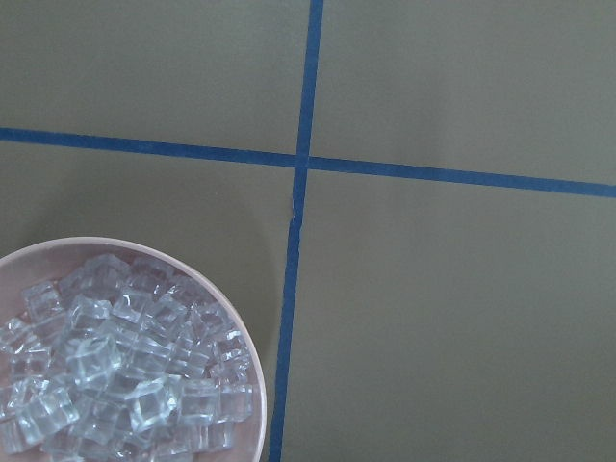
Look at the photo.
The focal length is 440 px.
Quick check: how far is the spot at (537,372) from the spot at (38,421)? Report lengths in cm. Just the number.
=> 37.2
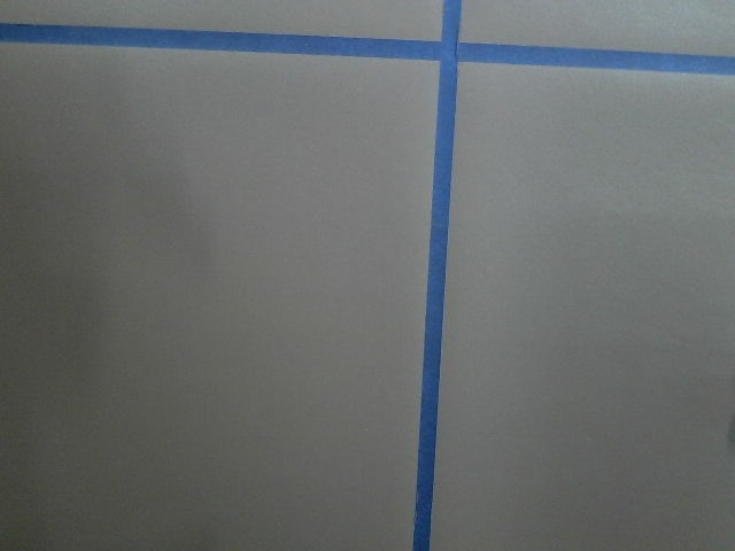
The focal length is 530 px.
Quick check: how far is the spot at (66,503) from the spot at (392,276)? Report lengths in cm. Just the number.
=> 22.9
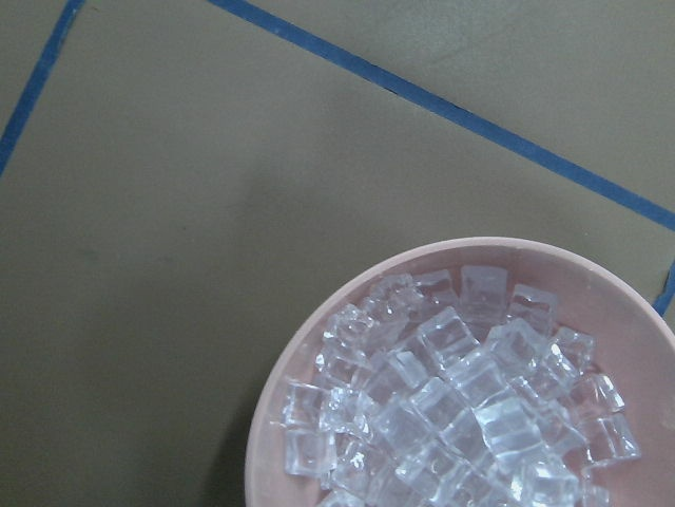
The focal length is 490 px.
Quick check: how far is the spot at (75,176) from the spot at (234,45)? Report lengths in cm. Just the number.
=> 12.4
